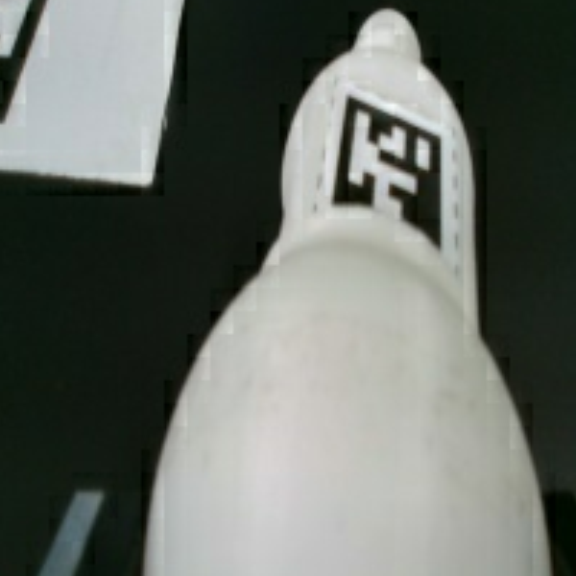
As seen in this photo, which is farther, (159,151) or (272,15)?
(272,15)

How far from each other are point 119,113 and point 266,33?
54 mm

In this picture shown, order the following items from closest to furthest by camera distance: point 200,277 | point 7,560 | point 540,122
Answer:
point 7,560 → point 200,277 → point 540,122

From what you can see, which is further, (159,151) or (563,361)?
(159,151)

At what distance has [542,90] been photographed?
158 mm

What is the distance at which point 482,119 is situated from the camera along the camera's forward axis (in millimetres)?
153

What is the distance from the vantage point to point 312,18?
6.72 inches

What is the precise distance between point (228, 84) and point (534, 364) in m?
0.108

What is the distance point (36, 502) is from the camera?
111mm

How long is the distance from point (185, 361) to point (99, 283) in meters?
0.030

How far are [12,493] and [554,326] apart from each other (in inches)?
5.63

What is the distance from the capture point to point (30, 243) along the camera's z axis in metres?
0.137

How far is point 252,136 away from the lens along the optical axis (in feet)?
0.494

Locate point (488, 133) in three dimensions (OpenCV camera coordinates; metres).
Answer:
(0.067, -0.029, 0.151)

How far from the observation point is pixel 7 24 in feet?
0.553

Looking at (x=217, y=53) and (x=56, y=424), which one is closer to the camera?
(x=56, y=424)

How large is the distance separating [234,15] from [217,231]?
5.9 centimetres

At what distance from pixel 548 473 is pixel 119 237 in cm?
12.3

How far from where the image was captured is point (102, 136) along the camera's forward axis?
15.1cm

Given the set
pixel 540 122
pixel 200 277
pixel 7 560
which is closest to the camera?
pixel 7 560

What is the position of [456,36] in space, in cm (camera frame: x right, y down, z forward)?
(6.3, -5.3, 16.8)

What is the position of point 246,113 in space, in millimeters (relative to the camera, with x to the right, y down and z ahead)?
(-14, -33, 154)

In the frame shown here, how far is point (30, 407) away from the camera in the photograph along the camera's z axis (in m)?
0.119
